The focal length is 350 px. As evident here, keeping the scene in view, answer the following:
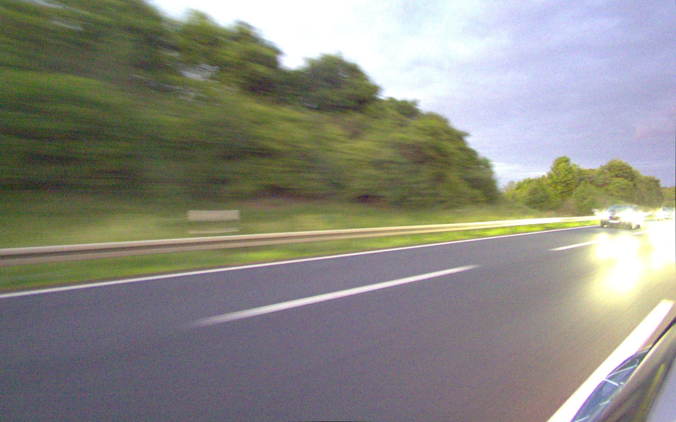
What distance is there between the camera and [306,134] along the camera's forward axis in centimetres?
1976

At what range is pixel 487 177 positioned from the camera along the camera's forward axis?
2970 cm

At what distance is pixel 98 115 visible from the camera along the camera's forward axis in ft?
37.9

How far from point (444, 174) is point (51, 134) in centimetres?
2155

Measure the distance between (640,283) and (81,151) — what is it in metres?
15.6

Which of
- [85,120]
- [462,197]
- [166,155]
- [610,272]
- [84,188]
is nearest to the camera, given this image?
[610,272]

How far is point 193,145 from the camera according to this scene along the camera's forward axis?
1497 cm

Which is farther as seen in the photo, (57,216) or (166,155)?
(166,155)

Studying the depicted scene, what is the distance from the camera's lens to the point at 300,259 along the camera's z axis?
31.2 ft

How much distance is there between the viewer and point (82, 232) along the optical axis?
396 inches

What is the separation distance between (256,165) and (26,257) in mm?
10299

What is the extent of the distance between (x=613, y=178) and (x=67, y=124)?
284 feet

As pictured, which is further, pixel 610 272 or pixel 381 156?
pixel 381 156

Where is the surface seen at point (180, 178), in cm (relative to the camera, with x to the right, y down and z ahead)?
(-620, -112, 1418)

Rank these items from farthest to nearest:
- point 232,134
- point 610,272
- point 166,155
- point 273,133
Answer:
1. point 273,133
2. point 232,134
3. point 166,155
4. point 610,272

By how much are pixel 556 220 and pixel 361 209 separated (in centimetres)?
1462

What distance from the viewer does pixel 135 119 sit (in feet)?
45.2

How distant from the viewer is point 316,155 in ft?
59.4

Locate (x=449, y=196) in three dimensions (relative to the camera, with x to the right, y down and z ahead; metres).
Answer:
(7.93, -0.71, 23.84)

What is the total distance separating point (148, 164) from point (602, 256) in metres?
15.7

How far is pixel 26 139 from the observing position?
11094mm

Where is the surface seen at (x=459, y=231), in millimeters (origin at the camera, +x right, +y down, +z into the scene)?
(6584, 1217, 18244)

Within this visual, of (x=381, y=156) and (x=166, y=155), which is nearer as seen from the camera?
(x=166, y=155)
